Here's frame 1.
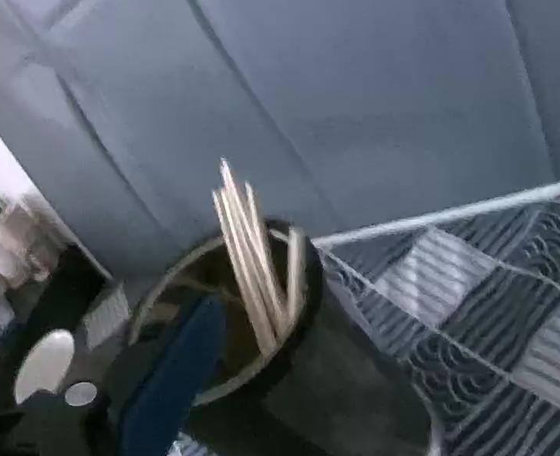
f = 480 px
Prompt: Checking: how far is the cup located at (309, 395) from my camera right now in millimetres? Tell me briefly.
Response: 178 mm, roughly.

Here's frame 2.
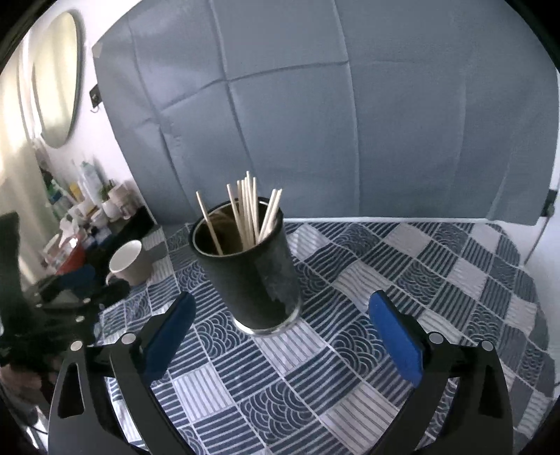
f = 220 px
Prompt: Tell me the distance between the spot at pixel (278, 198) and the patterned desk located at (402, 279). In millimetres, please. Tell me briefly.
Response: Close to 246 mm.

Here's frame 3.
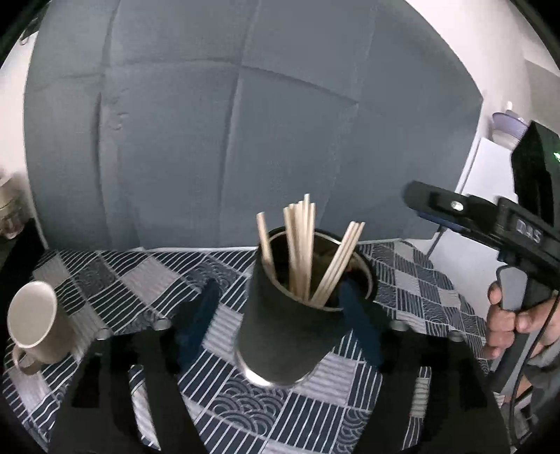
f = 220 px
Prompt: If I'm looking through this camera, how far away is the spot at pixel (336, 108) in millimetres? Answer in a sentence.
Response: The depth is 305 mm.

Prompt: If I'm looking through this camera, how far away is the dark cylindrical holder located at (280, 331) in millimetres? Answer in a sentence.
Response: It's about 154 mm away.

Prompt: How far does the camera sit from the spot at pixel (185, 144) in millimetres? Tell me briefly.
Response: 267 mm or so.

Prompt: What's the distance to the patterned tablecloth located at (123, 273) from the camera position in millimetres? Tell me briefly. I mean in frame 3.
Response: 279 mm, roughly.

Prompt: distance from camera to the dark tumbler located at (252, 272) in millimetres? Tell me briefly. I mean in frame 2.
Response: 208 mm.

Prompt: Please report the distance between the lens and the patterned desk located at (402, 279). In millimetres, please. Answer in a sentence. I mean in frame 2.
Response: It's 307 mm away.

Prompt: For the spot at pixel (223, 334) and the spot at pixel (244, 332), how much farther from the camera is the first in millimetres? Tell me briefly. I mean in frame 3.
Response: Just about 56 mm.

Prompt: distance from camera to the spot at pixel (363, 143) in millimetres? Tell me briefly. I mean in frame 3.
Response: About 361 mm.

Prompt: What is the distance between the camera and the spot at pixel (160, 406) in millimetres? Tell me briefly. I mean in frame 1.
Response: Estimated at 88 mm.

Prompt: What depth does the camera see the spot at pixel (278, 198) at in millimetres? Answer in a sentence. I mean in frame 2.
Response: I'd estimate 222 mm.

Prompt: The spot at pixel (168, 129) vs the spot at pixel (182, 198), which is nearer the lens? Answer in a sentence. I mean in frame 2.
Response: The spot at pixel (168, 129) is the nearer one.

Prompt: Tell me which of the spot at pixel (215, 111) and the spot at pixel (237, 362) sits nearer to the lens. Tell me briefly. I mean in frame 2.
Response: Looks like the spot at pixel (237, 362).

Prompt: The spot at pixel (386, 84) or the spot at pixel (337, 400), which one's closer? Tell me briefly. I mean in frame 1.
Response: the spot at pixel (337, 400)

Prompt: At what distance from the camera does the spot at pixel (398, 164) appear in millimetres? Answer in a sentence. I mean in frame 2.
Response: I'd estimate 333 mm.

